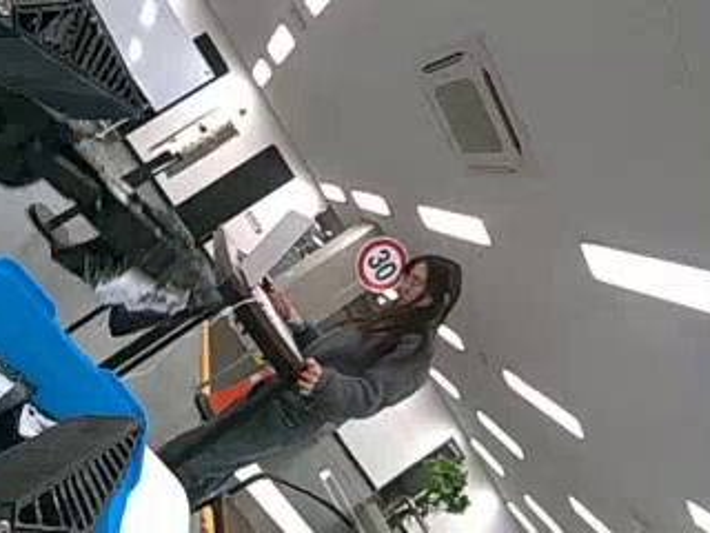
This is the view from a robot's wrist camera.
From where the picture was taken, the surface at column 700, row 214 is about 2.255 m away.
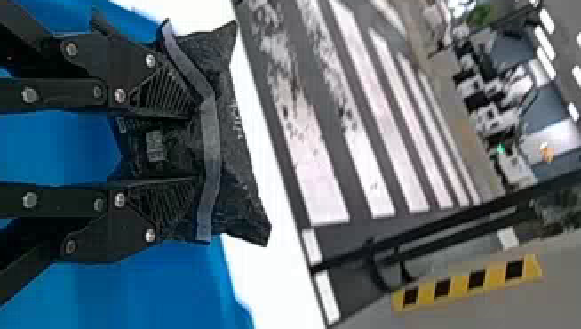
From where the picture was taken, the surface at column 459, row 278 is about 1.975 m away.
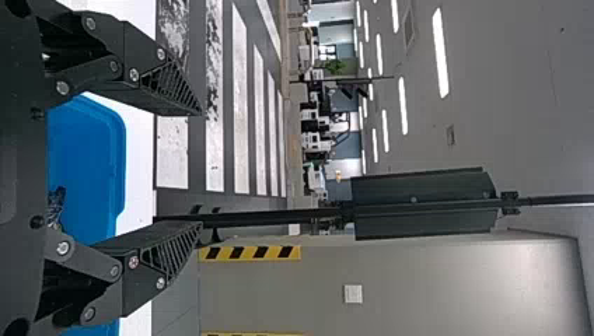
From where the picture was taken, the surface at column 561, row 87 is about 2.183 m away.
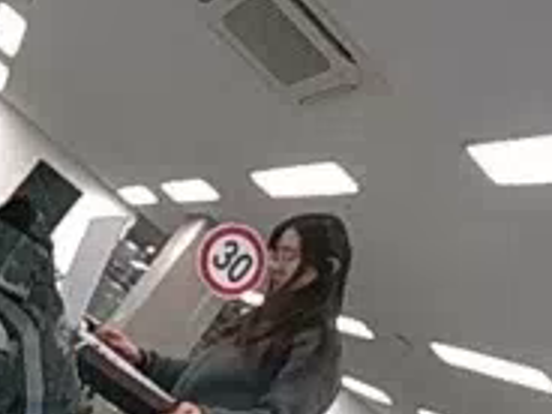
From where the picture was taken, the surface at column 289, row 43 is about 3.410 m away.
